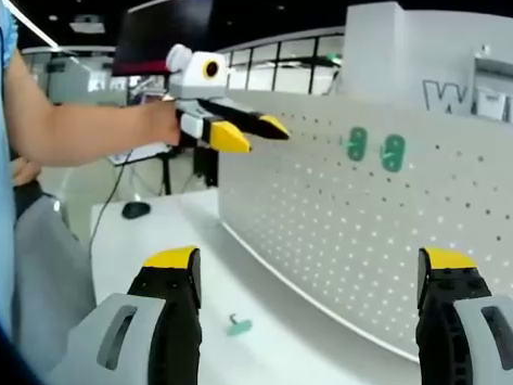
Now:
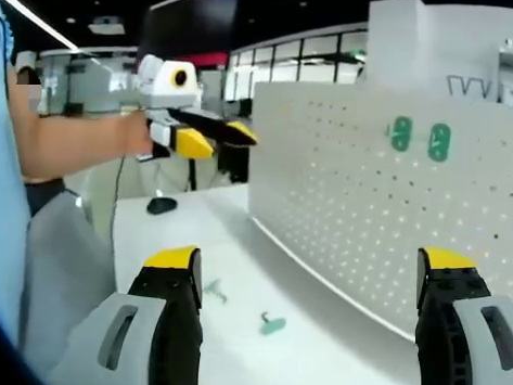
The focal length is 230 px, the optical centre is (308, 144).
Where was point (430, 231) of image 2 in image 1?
[388, 239]
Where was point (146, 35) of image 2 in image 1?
[124, 35]
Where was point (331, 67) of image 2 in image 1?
[307, 71]
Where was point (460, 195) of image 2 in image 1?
[414, 205]
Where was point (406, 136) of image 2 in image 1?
[361, 147]
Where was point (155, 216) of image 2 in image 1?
[130, 220]
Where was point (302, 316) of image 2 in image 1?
[269, 318]
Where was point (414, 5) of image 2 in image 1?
[392, 10]
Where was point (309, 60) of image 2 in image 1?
[286, 63]
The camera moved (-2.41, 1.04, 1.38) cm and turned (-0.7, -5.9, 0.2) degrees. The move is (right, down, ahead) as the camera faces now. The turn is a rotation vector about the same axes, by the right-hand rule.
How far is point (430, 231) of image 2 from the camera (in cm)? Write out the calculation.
Same point in image 1: (388, 239)
Lens distortion: too large to triangulate
Depth ≈ 24.6 cm
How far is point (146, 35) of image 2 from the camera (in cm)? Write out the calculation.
Same point in image 1: (124, 35)
Lens distortion: too large to triangulate
Depth ≈ 78.8 cm
